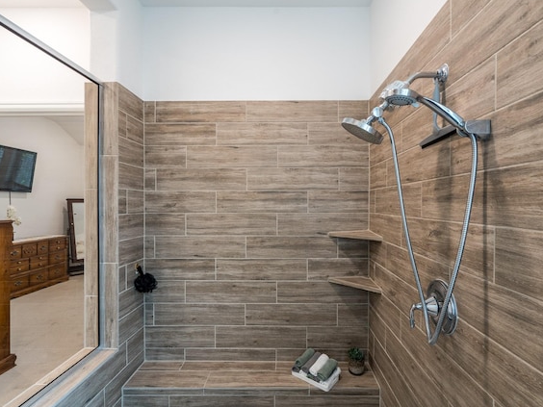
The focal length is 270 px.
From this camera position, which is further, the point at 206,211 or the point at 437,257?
the point at 206,211

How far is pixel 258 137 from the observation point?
5.88 feet

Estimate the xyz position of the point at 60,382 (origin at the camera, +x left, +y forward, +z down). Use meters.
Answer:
(0.91, 1.21, 0.78)

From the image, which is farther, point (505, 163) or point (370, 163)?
point (370, 163)

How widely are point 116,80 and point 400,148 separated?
156cm

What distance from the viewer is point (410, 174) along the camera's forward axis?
116 cm

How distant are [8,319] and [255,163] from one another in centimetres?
135

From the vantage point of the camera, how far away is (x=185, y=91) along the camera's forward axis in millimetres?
1819

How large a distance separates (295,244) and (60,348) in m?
1.30

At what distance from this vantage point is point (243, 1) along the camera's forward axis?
1.76 metres

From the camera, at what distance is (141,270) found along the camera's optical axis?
5.63 ft

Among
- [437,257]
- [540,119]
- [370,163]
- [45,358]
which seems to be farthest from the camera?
[370,163]

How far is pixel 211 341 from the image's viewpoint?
1799 mm

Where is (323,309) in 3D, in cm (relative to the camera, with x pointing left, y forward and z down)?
(-35, 177, 70)

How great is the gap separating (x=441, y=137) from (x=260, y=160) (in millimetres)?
1124

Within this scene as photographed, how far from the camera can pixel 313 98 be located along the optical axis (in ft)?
5.85

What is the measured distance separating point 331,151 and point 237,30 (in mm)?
1013

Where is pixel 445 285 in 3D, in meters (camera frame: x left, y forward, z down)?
(-0.59, 0.89, 0.28)

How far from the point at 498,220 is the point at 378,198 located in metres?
0.93

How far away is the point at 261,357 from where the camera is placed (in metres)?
1.78

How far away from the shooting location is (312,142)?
1.78m

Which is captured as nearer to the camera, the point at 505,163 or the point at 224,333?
the point at 505,163

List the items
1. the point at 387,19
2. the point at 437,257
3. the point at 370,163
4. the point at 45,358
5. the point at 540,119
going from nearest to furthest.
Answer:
the point at 540,119
the point at 437,257
the point at 45,358
the point at 387,19
the point at 370,163
